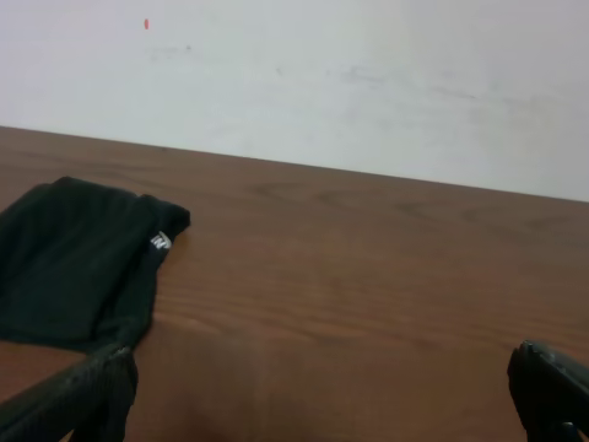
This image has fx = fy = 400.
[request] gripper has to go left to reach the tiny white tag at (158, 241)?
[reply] Yes
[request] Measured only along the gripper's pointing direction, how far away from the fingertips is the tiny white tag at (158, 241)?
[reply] Approx. 25.7 centimetres.
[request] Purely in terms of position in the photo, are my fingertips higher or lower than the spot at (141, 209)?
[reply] Lower.
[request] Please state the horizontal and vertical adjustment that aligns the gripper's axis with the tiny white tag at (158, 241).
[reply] Left by 15.7 centimetres, down by 10.9 centimetres.
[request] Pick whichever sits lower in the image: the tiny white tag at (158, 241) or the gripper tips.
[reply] The gripper tips.
